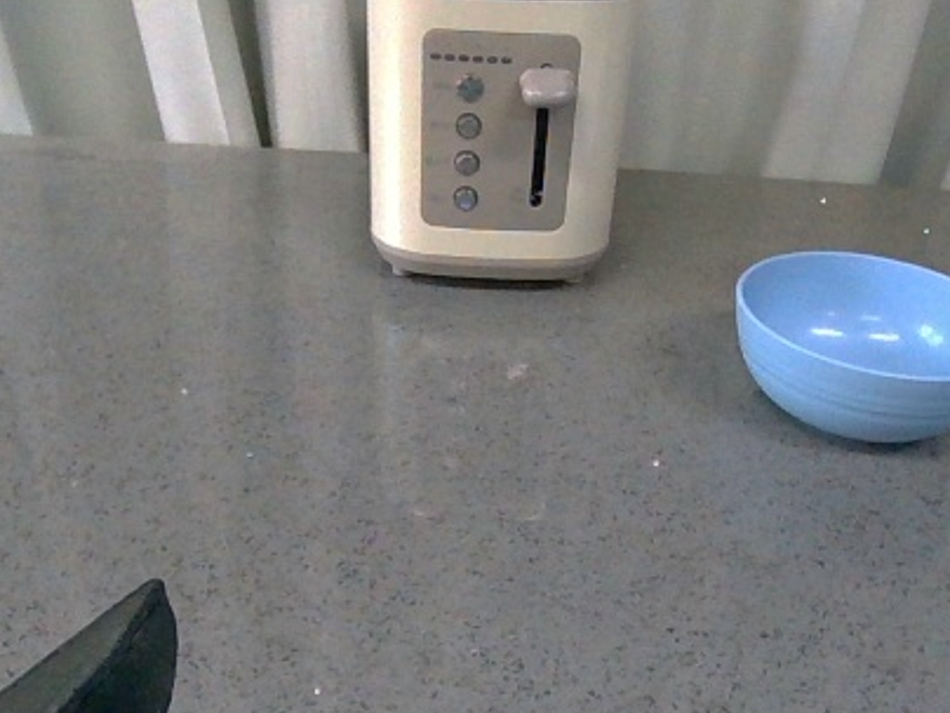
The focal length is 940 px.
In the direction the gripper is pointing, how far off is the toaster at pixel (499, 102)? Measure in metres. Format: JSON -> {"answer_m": 0.446}
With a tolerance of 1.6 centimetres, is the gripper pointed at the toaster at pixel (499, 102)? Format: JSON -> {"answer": false}
